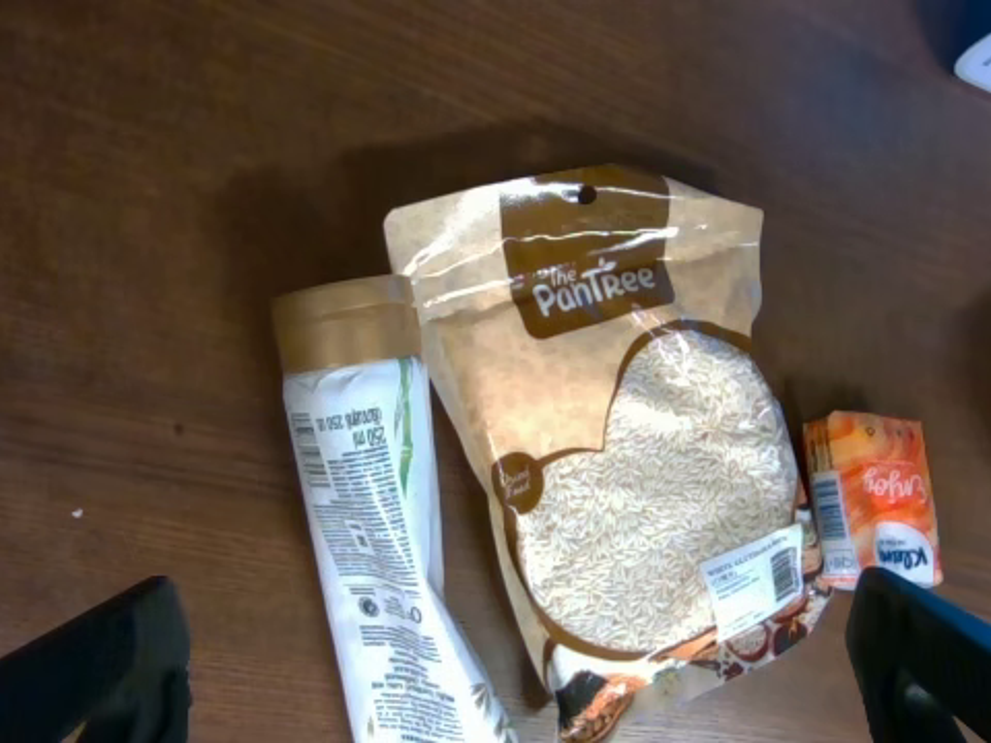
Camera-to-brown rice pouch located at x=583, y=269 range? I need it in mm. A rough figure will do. 271
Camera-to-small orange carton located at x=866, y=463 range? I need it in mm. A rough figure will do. 296
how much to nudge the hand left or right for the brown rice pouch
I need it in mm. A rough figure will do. right 25
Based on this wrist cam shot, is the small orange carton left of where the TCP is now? nope
